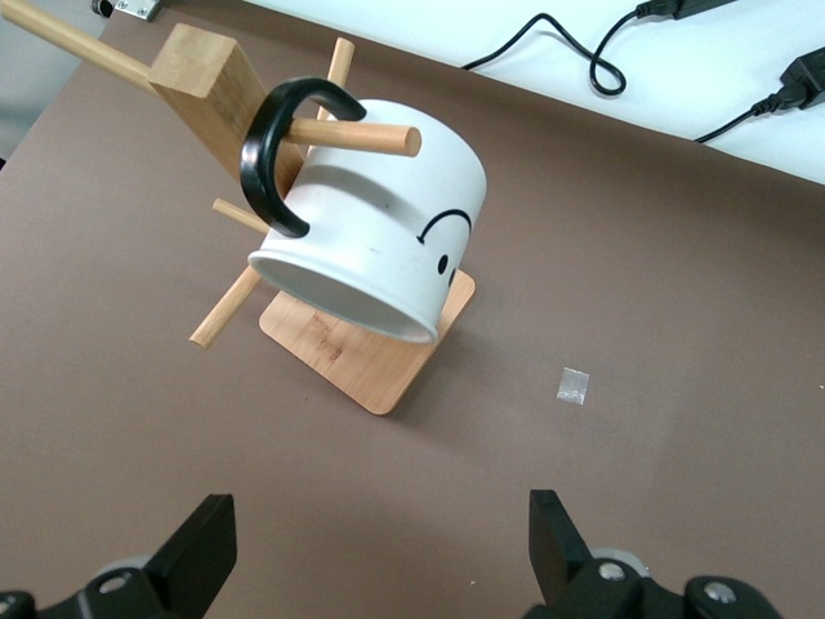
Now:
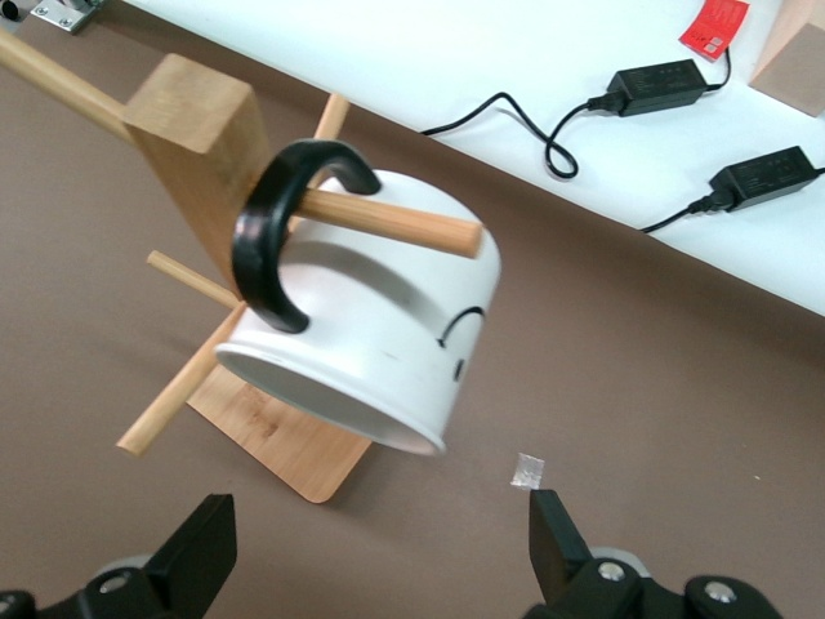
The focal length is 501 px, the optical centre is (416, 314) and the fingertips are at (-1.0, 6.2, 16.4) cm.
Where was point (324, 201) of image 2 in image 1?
[304, 126]
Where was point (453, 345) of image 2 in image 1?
[434, 243]
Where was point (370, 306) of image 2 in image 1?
[356, 211]
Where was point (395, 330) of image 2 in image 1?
[377, 230]
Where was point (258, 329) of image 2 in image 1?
[275, 238]
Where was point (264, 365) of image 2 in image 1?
[282, 265]
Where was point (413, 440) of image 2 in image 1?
[418, 330]
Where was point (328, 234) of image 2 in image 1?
[325, 157]
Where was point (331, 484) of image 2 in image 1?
[391, 398]
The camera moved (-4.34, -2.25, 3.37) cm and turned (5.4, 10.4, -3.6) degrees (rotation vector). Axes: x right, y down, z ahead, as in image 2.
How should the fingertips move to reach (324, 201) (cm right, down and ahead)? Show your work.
Match in image 1: (304, 126)
Lens distortion: small
Without the rotation = (304, 126) rotated by (-5.4, -10.4, 3.6) degrees = (220, 160)
Shift in x = 220 - 324 = -104 px
Pixels from centre = 220 - 416 = -196 px
Depth = (focal length * move right - pixels from centre * move ahead) / shift = (501 * (-4.34) - (-196) * 3.37) / (-104) = (-2174.34 - (-660.52)) / (-104) = -1513.82 / (-104) = 14.6 cm
Right of the camera = (x - centre x) * depth / focal length = (324 - 416) * 14.6 / 501 = -2.7 cm
Down from the camera = (y - centre y) * depth / focal length = (201 - 314) * 14.6 / 501 = -3.3 cm
From the fingertips = (right, down, depth) - fingertips = (-2.7, -3.3, 14.6) - (-1.0, 6.2, 16.4) = (-1.7, -9.5, -1.8) cm
Between the fingers? no
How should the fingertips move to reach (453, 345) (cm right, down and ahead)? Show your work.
Match in image 1: (434, 243)
Lens distortion: small
Without the rotation = (434, 243) rotated by (-5.4, -10.4, 3.6) degrees = (346, 289)
Shift in x = 346 - 453 = -107 px
Pixels from centre = 346 - 416 = -70 px
Depth = (focal length * move right - pixels from centre * move ahead) / shift = (501 * (-4.34) - (-70) * 3.37) / (-107) = (-2174.34 - (-235.9)) / (-107) = -1938.44 / (-107) = 18.1 cm
Right of the camera = (x - centre x) * depth / focal length = (453 - 416) * 18.1 / 501 = 1.3 cm
Down from the camera = (y - centre y) * depth / focal length = (345 - 314) * 18.1 / 501 = 1.1 cm
From the fingertips = (right, down, depth) - fingertips = (1.3, 1.1, 18.1) - (-1.0, 6.2, 16.4) = (2.3, -5.1, 1.7) cm
Between the fingers? no
